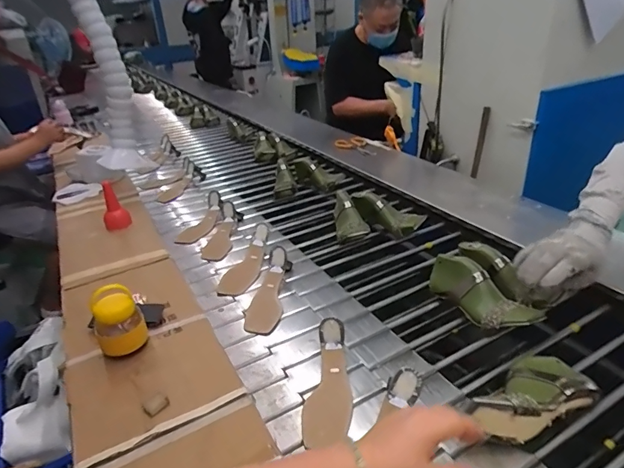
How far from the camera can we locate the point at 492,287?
2.647 feet

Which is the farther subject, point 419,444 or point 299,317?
point 299,317

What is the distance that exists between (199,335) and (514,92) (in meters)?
1.195

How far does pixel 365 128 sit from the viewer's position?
2.098m

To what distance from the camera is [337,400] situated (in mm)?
666

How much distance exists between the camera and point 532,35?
123.0 centimetres

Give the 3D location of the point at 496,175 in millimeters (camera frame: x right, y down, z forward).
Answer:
(598, -191, 1360)

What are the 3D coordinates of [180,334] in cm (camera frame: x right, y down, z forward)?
(-24.4, 18.6, 77.9)

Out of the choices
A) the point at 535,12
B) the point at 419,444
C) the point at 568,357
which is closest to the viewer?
the point at 419,444

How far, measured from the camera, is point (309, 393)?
68.9 cm

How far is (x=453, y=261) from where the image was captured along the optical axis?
868mm

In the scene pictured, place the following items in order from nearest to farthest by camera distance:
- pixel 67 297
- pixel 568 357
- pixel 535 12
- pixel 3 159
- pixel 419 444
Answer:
pixel 419 444, pixel 568 357, pixel 67 297, pixel 535 12, pixel 3 159

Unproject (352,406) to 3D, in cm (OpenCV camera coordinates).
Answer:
(6.3, 27.2, 66.0)

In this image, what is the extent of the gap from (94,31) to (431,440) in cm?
120.4

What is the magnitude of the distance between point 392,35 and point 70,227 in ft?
5.056

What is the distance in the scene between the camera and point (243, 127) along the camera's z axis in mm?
1969

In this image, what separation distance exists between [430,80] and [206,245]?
0.995 m

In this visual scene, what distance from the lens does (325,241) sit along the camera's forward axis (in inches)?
45.39

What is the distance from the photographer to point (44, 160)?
83.40 inches

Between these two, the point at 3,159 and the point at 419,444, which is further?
the point at 3,159

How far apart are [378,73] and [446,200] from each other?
1.002 meters

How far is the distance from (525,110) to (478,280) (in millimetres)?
792

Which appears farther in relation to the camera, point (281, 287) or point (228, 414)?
point (281, 287)
